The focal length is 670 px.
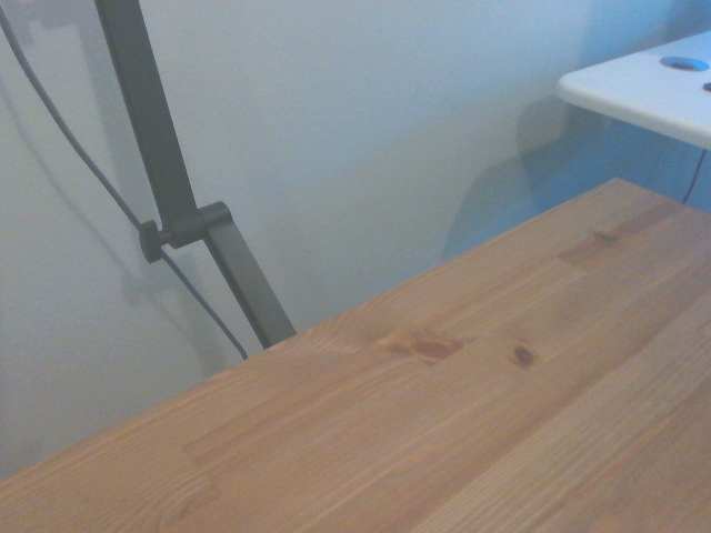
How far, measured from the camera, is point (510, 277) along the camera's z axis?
0.553 meters

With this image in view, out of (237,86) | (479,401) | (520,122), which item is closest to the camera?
(479,401)

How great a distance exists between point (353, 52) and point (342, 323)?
396 mm

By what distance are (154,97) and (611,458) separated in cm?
39.0

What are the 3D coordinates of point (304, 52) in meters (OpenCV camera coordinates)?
(-0.050, -0.238, 0.722)

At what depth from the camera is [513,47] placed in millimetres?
956

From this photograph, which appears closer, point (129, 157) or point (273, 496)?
point (273, 496)

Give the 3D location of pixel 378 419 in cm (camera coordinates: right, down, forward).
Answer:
(1.6, 9.0, 41.9)

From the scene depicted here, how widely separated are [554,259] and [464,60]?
423mm

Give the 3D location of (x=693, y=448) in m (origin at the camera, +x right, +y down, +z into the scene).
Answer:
(0.205, 0.104, 0.406)

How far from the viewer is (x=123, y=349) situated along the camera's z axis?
0.756 m

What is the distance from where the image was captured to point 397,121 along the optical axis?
871mm

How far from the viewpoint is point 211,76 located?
663mm

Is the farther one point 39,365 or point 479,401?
point 39,365

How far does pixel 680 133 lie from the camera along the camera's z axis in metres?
0.801

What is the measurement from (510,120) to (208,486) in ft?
2.691

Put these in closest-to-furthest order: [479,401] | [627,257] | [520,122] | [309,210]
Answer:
[479,401], [627,257], [309,210], [520,122]

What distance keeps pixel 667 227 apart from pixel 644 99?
11.54 inches

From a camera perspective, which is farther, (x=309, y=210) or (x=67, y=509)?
(x=309, y=210)

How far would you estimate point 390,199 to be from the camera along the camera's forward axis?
3.084 ft

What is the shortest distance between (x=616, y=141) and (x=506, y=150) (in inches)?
13.94

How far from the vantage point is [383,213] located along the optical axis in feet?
3.102

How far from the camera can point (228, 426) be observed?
0.411 m
